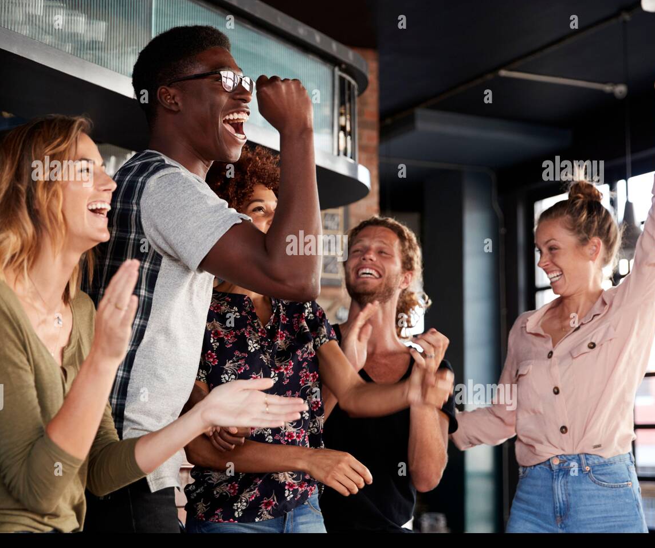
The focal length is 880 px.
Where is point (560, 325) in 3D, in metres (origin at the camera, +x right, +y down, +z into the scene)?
(0.55, 0.12, 2.11)

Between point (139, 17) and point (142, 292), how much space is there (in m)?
2.11

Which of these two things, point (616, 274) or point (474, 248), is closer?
point (616, 274)

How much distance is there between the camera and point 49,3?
290 centimetres

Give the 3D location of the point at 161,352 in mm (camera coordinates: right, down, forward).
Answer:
(-260, 124, 1379)

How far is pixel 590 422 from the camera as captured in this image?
6.41ft

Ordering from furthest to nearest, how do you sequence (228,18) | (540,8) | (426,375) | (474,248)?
(474,248)
(540,8)
(228,18)
(426,375)

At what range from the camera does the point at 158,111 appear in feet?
5.21

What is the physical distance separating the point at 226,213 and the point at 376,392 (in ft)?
2.47

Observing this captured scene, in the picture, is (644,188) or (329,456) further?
(644,188)

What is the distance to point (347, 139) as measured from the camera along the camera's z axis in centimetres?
433

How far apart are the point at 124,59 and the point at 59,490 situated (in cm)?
229

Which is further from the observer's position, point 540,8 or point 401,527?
point 540,8

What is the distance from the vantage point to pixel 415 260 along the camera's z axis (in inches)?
96.2

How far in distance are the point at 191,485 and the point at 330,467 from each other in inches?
12.3

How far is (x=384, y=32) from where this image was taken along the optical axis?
16.8ft

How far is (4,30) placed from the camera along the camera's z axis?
264cm

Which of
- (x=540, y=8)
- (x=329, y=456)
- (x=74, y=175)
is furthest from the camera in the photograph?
(x=540, y=8)

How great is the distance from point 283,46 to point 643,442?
409cm

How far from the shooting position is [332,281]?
17.0ft

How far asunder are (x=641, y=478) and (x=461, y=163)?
9.65 ft

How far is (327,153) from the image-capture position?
4.01 m

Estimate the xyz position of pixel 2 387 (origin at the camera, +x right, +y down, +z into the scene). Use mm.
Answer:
(-431, 151, 1163)
